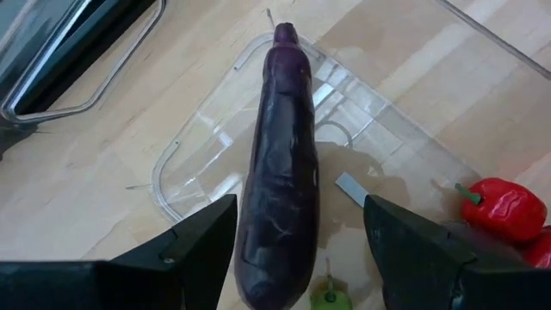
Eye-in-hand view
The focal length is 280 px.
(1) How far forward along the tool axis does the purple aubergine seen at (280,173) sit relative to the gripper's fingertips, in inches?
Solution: Something like 0.5 inches.
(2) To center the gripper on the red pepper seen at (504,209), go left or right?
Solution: The answer is right.
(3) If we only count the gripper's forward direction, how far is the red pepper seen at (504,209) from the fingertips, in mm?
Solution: 25 millimeters in the pointing direction.
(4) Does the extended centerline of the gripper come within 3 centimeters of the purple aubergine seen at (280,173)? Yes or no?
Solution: Yes
